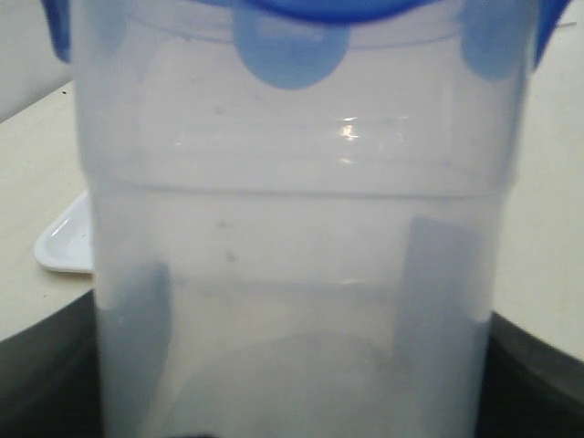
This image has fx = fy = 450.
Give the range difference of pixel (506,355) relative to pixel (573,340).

Around -11.1 centimeters.

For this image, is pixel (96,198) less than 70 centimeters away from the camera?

Yes.

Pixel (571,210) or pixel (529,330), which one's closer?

Pixel (529,330).

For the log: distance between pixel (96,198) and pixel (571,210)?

Around 29.7 centimeters.

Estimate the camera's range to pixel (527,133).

Around 33.5 centimeters.

